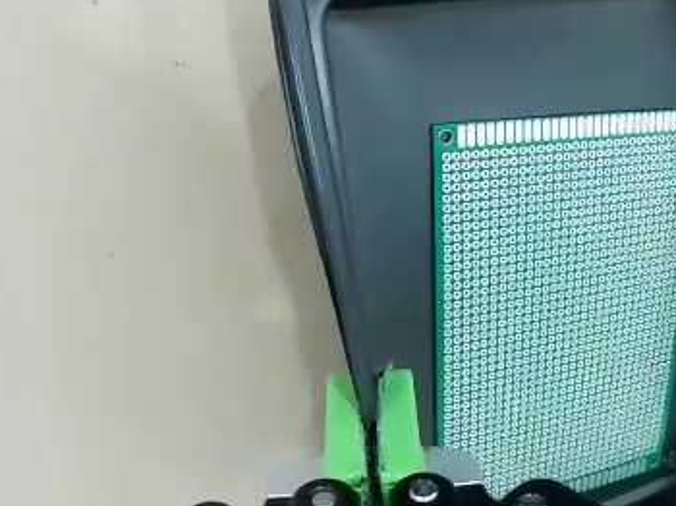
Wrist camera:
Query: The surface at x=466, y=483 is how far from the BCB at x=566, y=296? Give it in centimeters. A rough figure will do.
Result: The estimated distance from the surface at x=466, y=483 to the BCB at x=566, y=296 is 7 centimeters.
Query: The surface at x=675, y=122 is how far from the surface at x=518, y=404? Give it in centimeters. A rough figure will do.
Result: The estimated distance from the surface at x=675, y=122 to the surface at x=518, y=404 is 8 centimeters.
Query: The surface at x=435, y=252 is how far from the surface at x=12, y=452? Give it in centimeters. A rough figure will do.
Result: The estimated distance from the surface at x=435, y=252 to the surface at x=12, y=452 is 11 centimeters.
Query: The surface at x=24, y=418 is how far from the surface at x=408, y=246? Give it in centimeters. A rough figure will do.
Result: The estimated distance from the surface at x=24, y=418 to the surface at x=408, y=246 is 10 centimeters.
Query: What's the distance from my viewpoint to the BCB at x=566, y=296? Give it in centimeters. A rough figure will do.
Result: From the viewpoint of this photo, the BCB at x=566, y=296 is 17 centimeters away.
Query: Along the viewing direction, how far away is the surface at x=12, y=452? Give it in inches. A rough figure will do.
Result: In this image, the depth of the surface at x=12, y=452 is roughly 6 inches.
